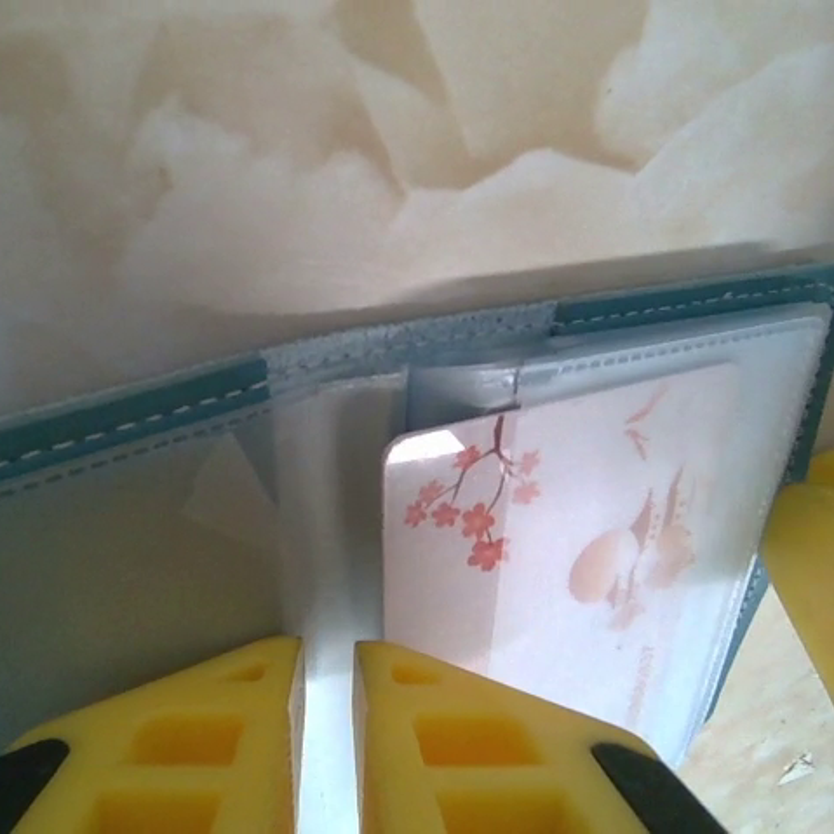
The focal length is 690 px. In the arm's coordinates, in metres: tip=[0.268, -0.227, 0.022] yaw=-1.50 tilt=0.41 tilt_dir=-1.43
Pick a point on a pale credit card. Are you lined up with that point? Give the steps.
Pale credit card: pixel (563, 523)
Spot straight below the gripper: (316, 648)
Error right in the image ≈ 0.035 m
Error up in the image ≈ 0.017 m
Image right, in the arm's axes = (cos(yaw), sin(yaw)) = (cos(-1.50), sin(-1.50)) = (0.071, -0.997)
Image up, in the arm's axes = (-sin(yaw), cos(yaw)) = (0.997, 0.071)
Move = error right × image right + error up × image up = 0.035 × (0.071, -0.997) + 0.017 × (0.997, 0.071) = (0.019, -0.034) m
Goal = tip + move = (0.268, -0.227) + (0.019, -0.034) = (0.287, -0.261) m
Distance to move = √(0.019² + (-0.034)²) = 0.039 m
Lined up (within 0.02 m)? 0.039 ≥ 0.02, so no
